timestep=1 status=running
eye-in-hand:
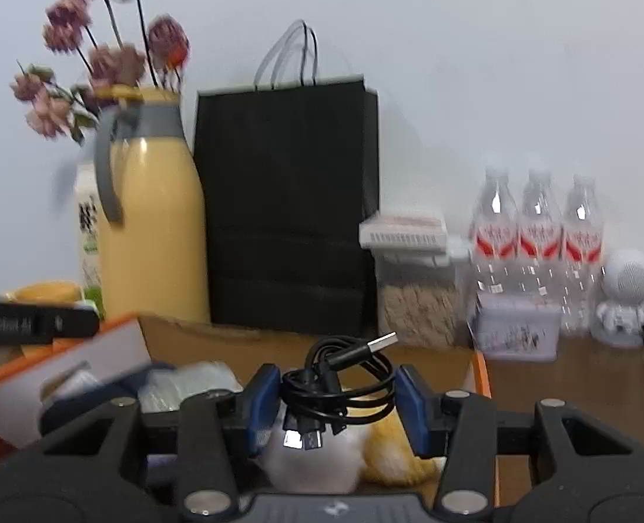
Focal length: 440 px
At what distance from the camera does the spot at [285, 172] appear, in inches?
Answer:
21.8
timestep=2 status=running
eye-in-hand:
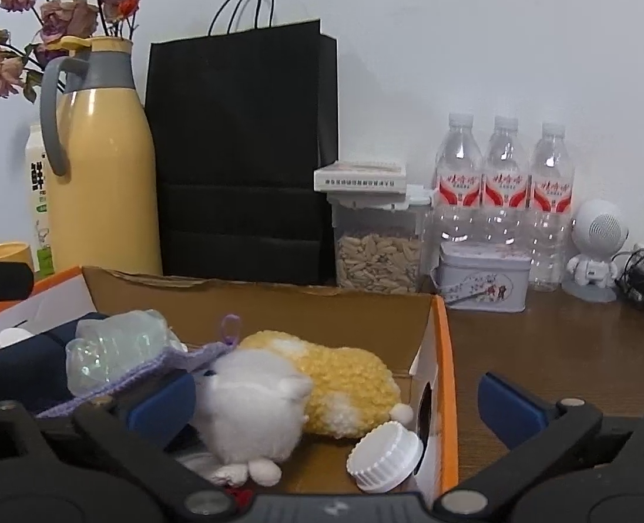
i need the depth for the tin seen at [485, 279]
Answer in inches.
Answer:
18.3
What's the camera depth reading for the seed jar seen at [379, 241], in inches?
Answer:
19.3
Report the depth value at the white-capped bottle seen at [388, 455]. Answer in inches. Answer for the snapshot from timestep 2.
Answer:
7.8
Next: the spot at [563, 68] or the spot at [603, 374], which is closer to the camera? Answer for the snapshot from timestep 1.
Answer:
spot at [603, 374]
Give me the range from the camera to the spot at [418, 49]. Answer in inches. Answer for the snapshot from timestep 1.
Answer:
22.7
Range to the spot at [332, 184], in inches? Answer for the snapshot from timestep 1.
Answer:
20.9
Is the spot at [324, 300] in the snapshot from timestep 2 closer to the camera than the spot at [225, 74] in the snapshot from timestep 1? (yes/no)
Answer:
yes
